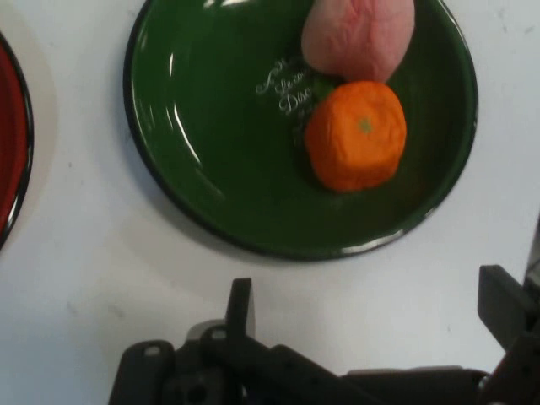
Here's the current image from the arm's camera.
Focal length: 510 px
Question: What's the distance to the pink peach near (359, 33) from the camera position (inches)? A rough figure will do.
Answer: 12 inches

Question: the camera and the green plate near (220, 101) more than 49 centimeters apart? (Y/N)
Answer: N

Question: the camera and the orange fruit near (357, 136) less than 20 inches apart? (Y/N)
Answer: Y

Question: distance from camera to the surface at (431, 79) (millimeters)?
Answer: 349 millimeters

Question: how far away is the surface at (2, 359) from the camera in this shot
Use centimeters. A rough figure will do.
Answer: 30 centimeters

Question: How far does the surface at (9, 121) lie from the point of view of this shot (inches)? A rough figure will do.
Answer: 12 inches

